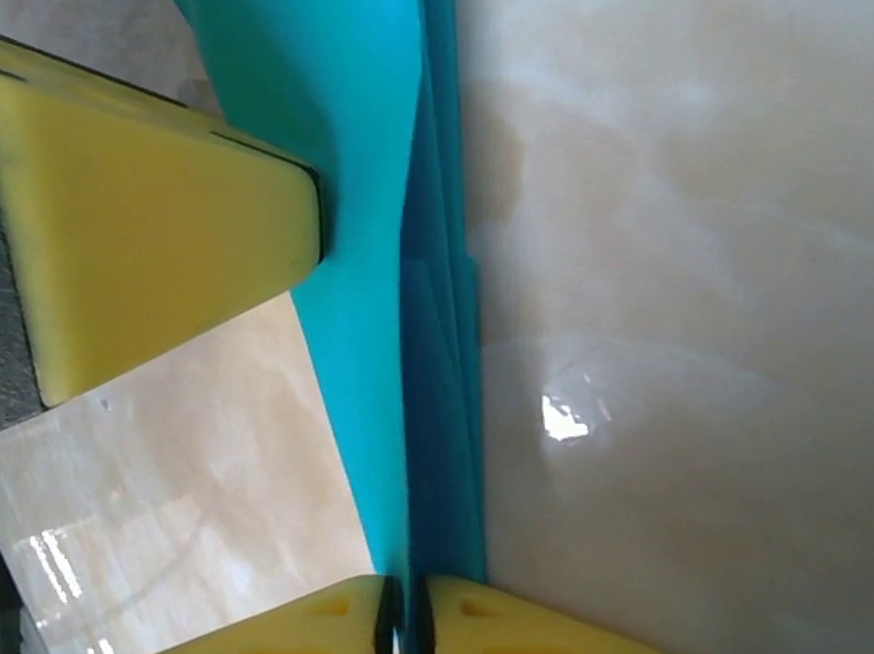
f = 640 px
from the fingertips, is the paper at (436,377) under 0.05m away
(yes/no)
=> Yes
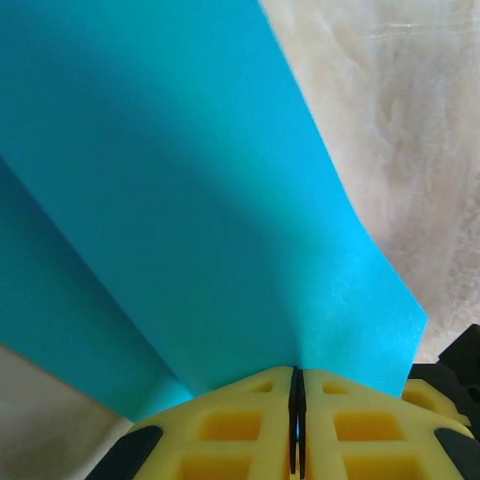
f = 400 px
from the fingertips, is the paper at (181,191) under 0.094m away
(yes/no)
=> Yes
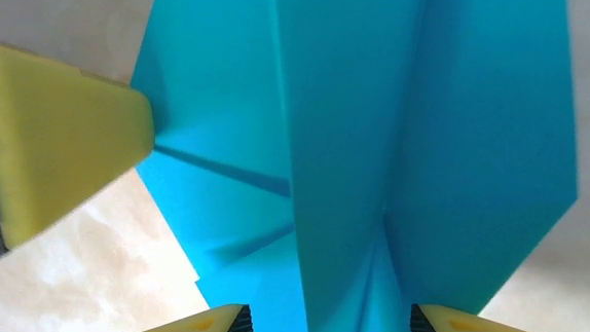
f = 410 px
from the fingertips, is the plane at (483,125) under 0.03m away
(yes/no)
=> No
